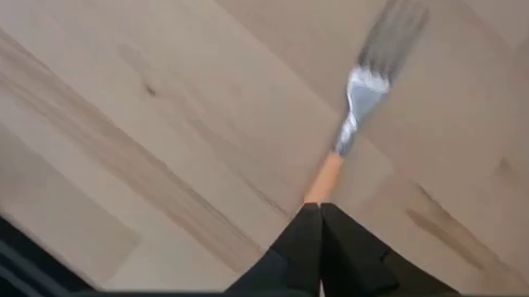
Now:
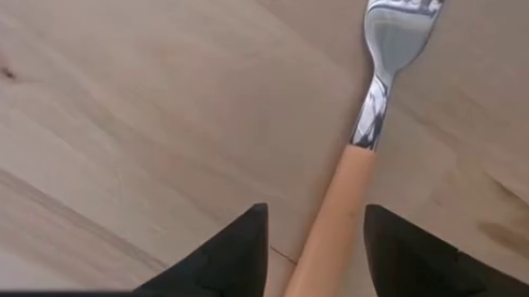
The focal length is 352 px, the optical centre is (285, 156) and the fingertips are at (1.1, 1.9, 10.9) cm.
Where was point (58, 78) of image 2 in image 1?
[177, 96]
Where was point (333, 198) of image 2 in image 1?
[318, 181]
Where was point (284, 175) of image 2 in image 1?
[292, 165]
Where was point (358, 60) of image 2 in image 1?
[341, 102]
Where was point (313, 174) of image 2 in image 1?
[308, 166]
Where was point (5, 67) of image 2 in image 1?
[149, 85]
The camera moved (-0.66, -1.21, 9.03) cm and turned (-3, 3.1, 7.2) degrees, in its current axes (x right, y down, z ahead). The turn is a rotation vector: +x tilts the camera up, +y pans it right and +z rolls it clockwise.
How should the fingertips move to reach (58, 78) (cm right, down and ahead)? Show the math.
Match in image 1: (177, 96)
Lens distortion: small
Without the rotation = (177, 96) rotated by (3, -3.1, -7.2) degrees = (147, 91)
Parallax in x = 147 - 58 = 89 px
Pixels from centre = 147 - 285 = -138 px
Depth = (focal length * move right - pixels from centre * move ahead) / parallax = (352 * (-0.66) - (-138) * 9.03) / 89 = (-232.32 - (-1246.14)) / 89 = 1013.82 / 89 = 11.4 cm
Right of the camera = (x - centre x) * depth / focal length = (58 - 285) * 11.4 / 352 = -7.4 cm
Down from the camera = (y - centre y) * depth / focal length = (78 - 156) * 11.4 / 352 = -2.5 cm
Offset = (right, down, depth) - fingertips = (-7.4, -2.5, 11.4) - (1.1, 1.9, 10.9) = (-8.5, -4.4, 0.5) cm
If I closed now, would that point be between the fingertips? no
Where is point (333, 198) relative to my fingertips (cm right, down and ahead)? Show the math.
Match in image 1: (318, 181)
Lens distortion: small
Without the rotation = (318, 181) rotated by (3, -3.1, -7.2) degrees = (301, 159)
Parallax in y = 159 - 198 = -39 px
Pixels from centre = 159 - 156 = 3 px
Depth = (focal length * move down - pixels from centre * move ahead) / parallax = (352 * (-1.21) - 3 * 9.03) / (-39) = (-425.92 - 27.09) / (-39) = -453.01 / (-39) = 11.6 cm
Right of the camera = (x - centre x) * depth / focal length = (333 - 285) * 11.6 / 352 = 1.6 cm
Down from the camera = (y - centre y) * depth / focal length = (198 - 156) * 11.6 / 352 = 1.4 cm
Offset = (right, down, depth) - fingertips = (1.6, 1.4, 11.6) - (1.1, 1.9, 10.9) = (0.5, -0.5, 0.7) cm
If I closed now, would that point be between the fingertips? maybe
